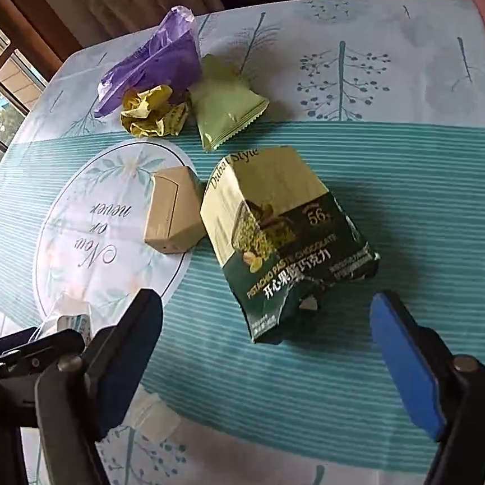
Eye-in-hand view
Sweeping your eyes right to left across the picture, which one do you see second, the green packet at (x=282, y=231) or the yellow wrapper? the yellow wrapper
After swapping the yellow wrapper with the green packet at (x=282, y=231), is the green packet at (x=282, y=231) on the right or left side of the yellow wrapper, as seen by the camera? left
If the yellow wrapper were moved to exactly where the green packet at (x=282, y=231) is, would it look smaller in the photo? no
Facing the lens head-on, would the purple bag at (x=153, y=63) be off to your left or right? right
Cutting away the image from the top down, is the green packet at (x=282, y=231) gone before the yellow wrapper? no
